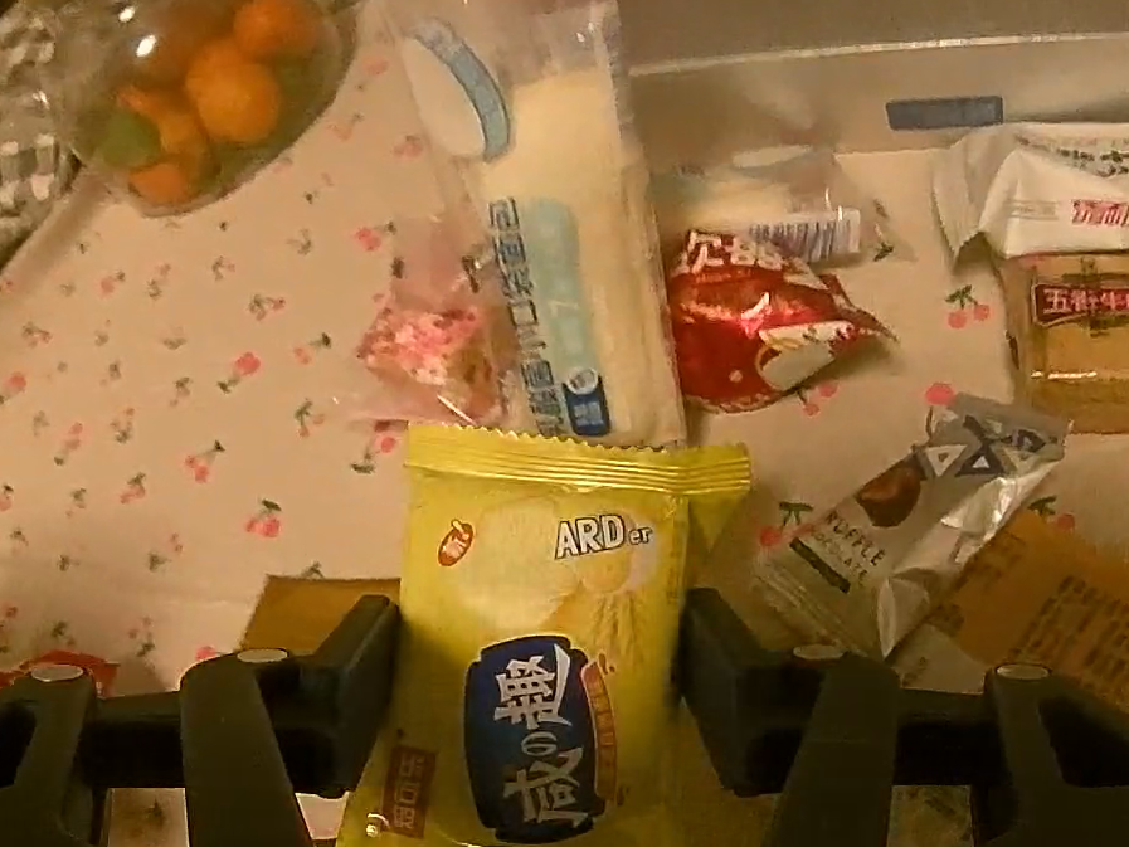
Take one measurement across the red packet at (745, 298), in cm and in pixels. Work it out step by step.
Physical size ~ 4.1 cm
Edge pixels: (705, 232), (801, 389)
Size in pixels = sqrt((801 - 705)**2 + (389 - 232)**2) = 184 px
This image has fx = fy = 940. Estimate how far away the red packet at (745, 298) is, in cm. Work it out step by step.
Depth = focal length * physical size / size in pixels = 940 * 4.1 / 184 = 20.9 cm
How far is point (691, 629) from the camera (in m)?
0.128
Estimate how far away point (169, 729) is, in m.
0.086
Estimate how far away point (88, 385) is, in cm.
34.9
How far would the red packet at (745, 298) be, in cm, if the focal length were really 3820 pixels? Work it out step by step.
Depth = focal length * physical size / size in pixels = 3820 * 4.1 / 184 = 85.1 cm
